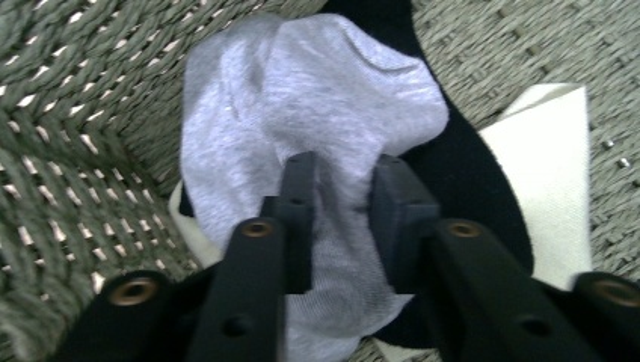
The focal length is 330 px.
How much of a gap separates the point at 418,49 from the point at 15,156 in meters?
0.159

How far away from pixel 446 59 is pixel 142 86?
141 millimetres

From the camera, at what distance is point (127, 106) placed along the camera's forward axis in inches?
6.16

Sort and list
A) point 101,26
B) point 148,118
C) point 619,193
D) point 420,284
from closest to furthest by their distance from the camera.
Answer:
1. point 420,284
2. point 101,26
3. point 619,193
4. point 148,118

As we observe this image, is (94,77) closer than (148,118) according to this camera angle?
Yes

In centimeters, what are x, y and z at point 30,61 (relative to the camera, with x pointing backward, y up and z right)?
(-10.8, 4.0, -9.6)

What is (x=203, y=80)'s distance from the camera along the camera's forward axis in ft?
0.424

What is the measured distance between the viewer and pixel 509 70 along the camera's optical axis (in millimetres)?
146

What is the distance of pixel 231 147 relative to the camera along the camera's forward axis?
108mm

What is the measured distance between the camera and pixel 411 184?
8.5cm

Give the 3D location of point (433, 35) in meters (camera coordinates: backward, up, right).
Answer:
(-0.150, 0.067, 0.052)

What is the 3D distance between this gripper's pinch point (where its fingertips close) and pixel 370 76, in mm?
39

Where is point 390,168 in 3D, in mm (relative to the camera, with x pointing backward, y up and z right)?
(-93, 4, 20)

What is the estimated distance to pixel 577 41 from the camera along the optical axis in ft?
0.463

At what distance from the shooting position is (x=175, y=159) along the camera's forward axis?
6.69 inches

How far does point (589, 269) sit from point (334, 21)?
0.459ft

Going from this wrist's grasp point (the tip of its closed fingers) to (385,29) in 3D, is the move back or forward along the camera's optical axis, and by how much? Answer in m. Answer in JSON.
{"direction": "forward", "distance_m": 0.031}

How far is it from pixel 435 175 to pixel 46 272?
0.442 feet

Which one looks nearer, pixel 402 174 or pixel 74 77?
pixel 402 174

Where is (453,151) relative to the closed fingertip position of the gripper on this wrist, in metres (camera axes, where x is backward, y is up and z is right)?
(-0.022, 0.014, 0.045)

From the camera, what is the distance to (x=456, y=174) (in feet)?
0.434

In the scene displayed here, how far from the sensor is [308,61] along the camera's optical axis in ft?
0.332

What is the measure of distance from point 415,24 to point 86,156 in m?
0.156

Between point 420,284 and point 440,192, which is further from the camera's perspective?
point 440,192

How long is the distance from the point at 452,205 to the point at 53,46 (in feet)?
0.505

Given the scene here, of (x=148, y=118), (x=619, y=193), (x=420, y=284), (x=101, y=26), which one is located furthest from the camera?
(x=148, y=118)

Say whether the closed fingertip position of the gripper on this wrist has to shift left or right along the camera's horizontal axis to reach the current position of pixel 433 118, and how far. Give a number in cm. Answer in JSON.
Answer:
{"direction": "right", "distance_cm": 3.1}
